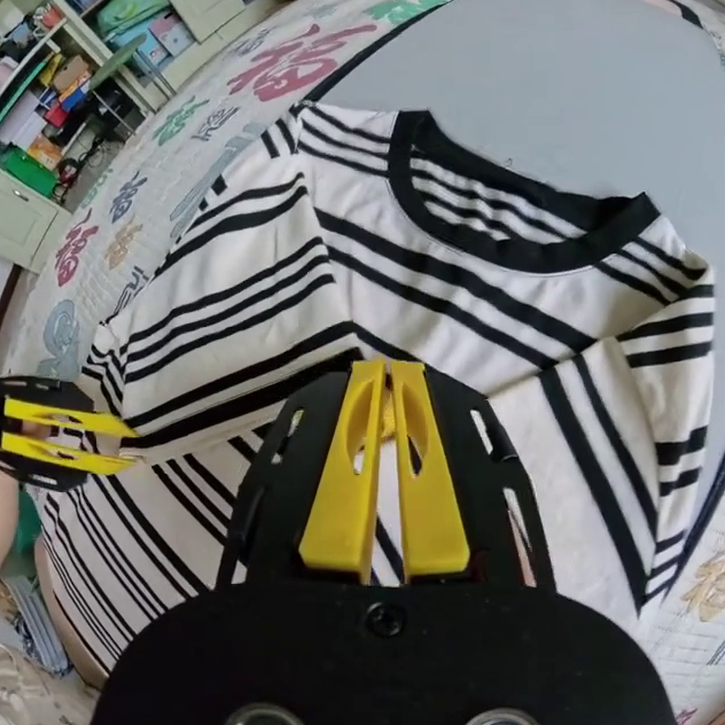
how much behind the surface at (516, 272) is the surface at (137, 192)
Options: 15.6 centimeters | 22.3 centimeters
22.3 centimeters
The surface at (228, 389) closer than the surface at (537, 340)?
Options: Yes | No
No
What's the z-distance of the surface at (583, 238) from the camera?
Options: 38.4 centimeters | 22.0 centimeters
22.0 centimeters
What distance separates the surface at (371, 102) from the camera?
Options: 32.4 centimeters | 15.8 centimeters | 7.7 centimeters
32.4 centimeters
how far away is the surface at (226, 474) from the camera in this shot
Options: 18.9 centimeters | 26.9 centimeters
26.9 centimeters
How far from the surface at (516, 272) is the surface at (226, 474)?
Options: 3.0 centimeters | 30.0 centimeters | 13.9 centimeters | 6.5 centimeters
30.0 centimeters
